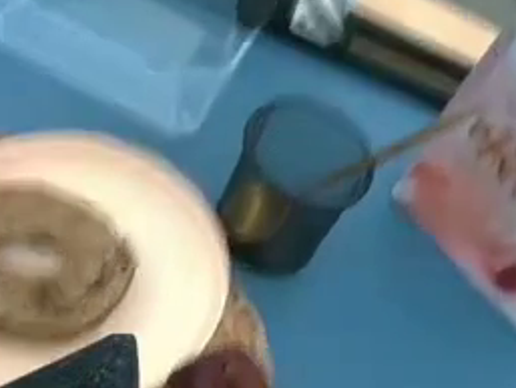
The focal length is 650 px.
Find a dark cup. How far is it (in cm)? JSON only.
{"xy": [282, 204], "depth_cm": 39.9}
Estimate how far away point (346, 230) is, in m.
0.521
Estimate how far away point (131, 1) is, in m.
0.562
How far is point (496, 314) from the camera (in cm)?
53.5
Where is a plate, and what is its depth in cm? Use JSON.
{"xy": [87, 163], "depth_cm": 43.2}
